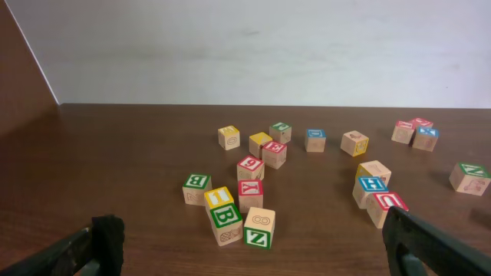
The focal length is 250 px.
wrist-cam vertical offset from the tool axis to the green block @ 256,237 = 14.2 cm down
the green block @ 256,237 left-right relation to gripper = right
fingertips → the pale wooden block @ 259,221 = 18.6 cm
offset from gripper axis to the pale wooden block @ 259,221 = 1.6 cm right; 12.8 cm down
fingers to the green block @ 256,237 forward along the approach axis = 12.4 cm
